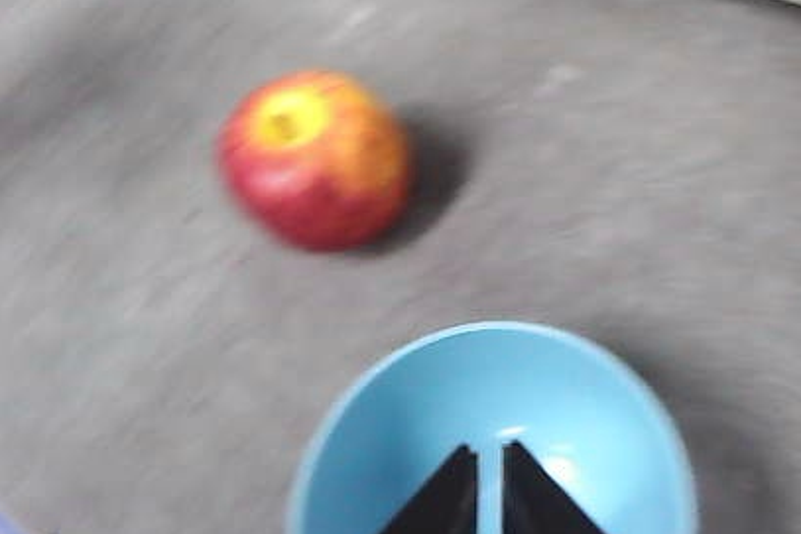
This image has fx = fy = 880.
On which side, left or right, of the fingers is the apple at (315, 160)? My answer: left.
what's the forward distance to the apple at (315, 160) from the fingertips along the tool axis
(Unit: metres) Still 0.225 meters.
